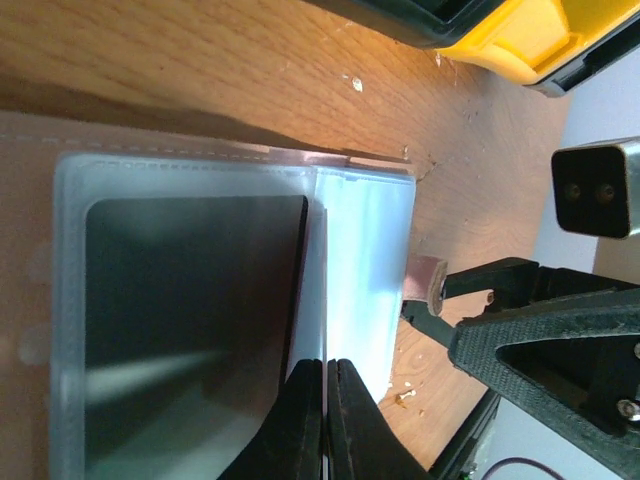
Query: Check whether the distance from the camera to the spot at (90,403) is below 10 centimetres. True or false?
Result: true
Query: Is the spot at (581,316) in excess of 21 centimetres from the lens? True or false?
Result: false
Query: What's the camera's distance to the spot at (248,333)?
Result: roughly 10.1 centimetres
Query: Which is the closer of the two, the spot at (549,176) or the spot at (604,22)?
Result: the spot at (604,22)
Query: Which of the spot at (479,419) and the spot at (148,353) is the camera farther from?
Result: the spot at (479,419)
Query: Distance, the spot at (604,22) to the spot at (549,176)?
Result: roughly 47.1 centimetres
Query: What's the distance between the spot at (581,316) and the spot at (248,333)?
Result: roughly 11.0 centimetres
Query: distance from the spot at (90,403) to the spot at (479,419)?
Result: roughly 58.5 centimetres
